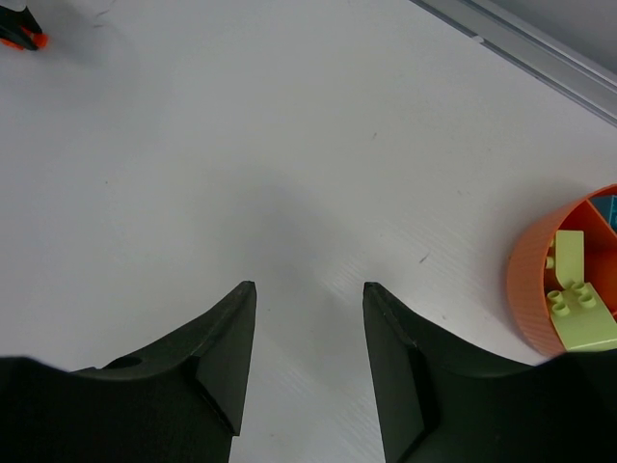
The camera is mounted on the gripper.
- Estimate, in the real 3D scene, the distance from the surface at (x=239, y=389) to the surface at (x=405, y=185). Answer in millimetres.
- 298 mm.
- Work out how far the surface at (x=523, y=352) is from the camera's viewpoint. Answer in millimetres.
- 338 mm.
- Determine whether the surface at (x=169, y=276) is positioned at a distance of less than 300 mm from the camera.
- No.
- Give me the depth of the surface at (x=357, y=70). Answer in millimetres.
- 399 mm.
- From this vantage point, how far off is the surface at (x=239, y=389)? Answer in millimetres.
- 115 mm.
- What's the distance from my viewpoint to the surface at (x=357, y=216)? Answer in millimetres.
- 376 mm.
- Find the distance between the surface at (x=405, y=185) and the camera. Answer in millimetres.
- 374 mm.
